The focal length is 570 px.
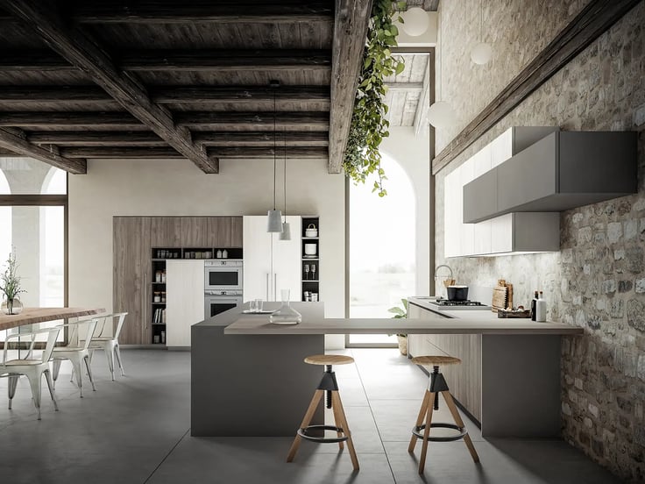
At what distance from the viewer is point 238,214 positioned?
8.98 metres

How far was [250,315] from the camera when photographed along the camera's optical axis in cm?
507

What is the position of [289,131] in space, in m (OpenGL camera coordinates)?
(-0.43, 1.43, -7.46)

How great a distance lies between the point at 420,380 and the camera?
6484mm

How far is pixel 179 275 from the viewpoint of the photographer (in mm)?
8595

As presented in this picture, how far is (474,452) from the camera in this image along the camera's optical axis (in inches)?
149

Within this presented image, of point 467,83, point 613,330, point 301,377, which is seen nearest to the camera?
point 613,330

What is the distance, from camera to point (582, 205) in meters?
3.85

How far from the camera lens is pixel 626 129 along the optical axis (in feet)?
10.9

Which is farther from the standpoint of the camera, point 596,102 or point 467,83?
point 467,83

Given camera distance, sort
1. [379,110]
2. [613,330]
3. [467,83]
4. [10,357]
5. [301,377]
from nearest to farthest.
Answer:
[613,330] → [301,377] → [379,110] → [467,83] → [10,357]

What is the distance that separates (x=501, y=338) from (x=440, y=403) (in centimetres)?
145

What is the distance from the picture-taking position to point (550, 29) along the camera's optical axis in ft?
14.2

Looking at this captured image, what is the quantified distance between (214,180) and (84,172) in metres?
2.04

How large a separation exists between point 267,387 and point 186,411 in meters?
1.18

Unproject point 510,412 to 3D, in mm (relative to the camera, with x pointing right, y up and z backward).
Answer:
(1403, -1273, -4272)

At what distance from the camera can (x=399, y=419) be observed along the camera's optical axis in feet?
15.9

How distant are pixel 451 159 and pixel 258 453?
486 centimetres

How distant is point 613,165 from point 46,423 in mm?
4675

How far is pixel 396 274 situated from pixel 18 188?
6191mm

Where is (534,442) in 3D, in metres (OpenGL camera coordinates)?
(1.54, -1.46, -4.16)

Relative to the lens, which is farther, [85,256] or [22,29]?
[85,256]

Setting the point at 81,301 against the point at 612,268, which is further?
the point at 81,301
